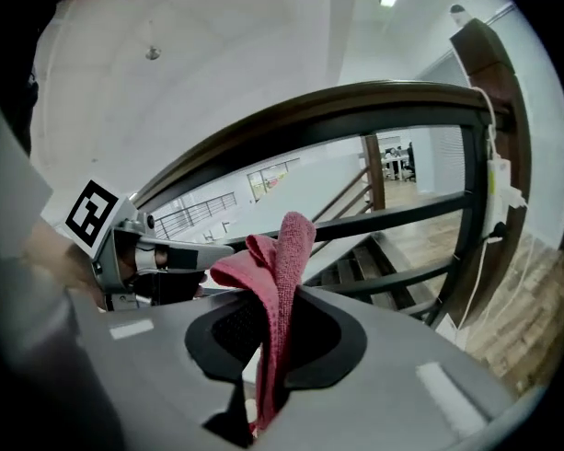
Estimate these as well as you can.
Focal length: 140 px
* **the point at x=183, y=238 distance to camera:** 4.4 m
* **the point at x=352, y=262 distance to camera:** 1.5 m
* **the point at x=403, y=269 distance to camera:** 0.8 m
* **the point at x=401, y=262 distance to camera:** 0.9 m
